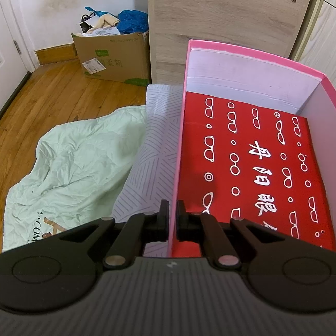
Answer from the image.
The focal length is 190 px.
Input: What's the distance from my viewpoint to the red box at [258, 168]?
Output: 21.0 cm
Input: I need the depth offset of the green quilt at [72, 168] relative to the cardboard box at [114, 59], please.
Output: -10.1 cm
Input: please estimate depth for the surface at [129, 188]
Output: 23.0 cm
